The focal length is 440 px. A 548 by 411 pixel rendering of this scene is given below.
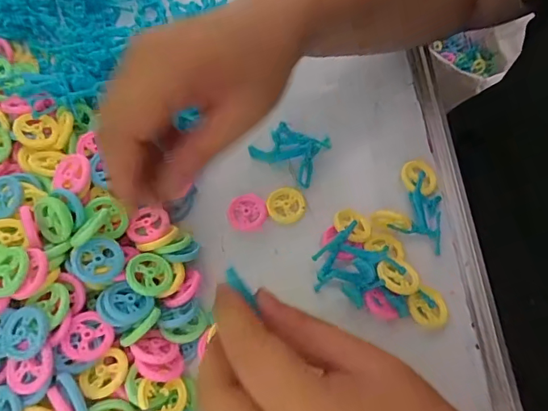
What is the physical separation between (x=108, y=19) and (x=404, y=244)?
1.100 feet

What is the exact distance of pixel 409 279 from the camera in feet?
0.96

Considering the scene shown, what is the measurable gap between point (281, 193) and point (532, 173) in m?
0.32

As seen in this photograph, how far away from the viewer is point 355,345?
0.687 ft

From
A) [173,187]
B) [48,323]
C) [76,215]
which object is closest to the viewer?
[173,187]

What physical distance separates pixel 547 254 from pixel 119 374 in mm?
454

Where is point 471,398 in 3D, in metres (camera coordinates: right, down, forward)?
(0.130, 0.127, 0.283)

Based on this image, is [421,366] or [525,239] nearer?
[421,366]

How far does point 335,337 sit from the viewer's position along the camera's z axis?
0.694ft

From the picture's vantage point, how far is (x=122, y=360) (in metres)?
0.27

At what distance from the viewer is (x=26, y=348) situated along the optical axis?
10.00 inches

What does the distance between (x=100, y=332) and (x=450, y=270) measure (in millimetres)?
241

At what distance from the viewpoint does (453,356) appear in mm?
297

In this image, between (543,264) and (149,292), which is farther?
(543,264)

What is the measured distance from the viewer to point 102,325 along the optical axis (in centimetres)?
27.3

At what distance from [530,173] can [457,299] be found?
0.838ft

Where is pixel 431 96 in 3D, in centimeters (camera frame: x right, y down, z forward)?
(14.0, -9.7, 38.4)

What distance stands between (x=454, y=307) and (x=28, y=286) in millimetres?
277

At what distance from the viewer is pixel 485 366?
0.29 metres

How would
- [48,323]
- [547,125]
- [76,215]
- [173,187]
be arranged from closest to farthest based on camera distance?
1. [173,187]
2. [48,323]
3. [76,215]
4. [547,125]

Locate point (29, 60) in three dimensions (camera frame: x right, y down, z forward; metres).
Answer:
(-0.212, -0.126, 0.385)

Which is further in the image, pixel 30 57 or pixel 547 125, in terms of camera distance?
pixel 547 125

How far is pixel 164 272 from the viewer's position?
0.29 m
